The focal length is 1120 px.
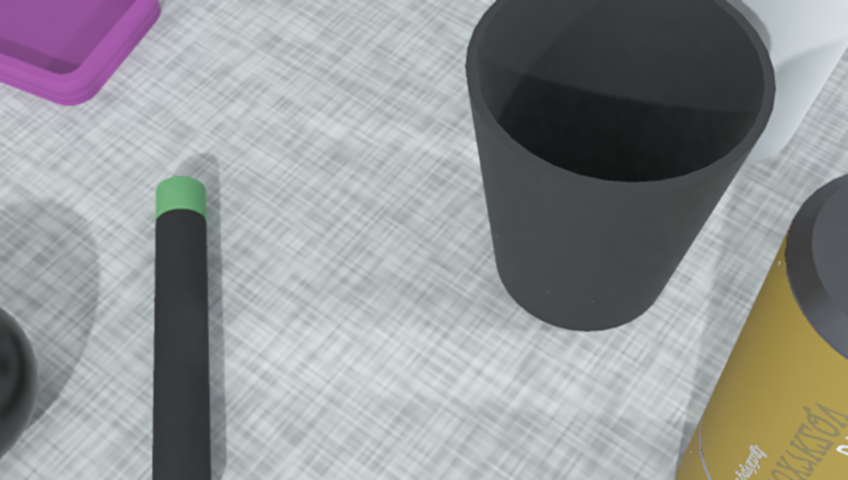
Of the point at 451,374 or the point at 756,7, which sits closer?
the point at 756,7

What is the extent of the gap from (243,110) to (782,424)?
0.24 m

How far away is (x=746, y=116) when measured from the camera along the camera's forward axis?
31.1 centimetres

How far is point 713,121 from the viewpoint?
0.33 metres

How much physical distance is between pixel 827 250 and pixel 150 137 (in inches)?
10.39

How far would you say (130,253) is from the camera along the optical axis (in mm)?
382

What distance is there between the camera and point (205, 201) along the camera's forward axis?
383 mm

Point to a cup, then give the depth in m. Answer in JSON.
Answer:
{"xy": [609, 125], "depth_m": 0.369}

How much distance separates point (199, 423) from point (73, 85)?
0.15 meters

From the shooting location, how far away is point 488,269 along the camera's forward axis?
378 millimetres

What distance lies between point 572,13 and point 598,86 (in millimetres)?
31

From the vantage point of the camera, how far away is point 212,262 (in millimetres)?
380

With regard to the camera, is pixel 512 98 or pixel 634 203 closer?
pixel 634 203

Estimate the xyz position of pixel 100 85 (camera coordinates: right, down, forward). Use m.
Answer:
(-0.122, -0.058, 0.423)

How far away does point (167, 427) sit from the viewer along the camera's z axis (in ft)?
1.08

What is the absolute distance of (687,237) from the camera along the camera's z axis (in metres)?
0.32

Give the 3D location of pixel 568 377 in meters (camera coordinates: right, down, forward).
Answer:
(0.046, 0.043, 0.355)

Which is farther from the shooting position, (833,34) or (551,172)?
(833,34)
